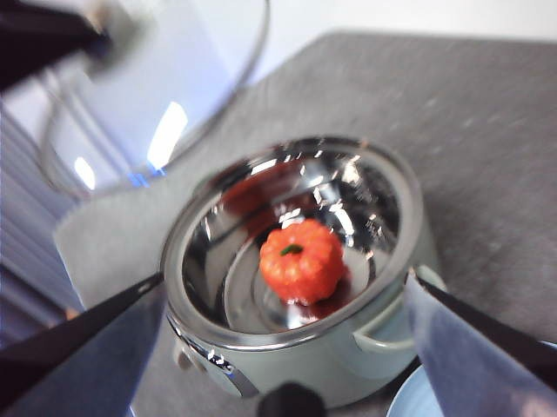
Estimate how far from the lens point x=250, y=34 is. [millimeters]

1203 millimeters.

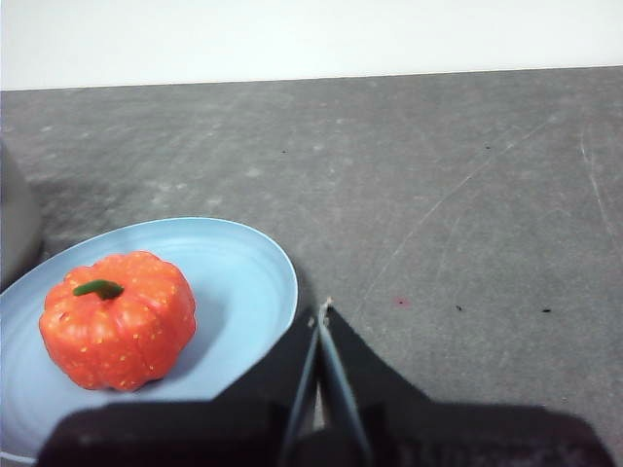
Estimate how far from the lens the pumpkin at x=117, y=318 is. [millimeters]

225 millimeters.

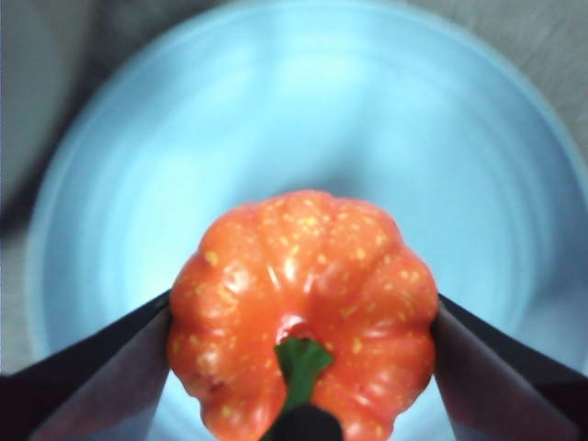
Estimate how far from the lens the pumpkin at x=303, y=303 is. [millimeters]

104 millimeters.

